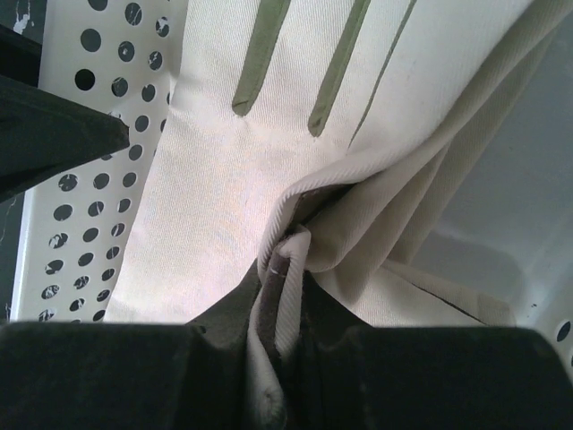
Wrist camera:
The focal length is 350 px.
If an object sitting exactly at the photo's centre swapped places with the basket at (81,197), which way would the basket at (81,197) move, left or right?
Right.
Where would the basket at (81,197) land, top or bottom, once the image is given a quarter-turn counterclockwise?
Bottom.
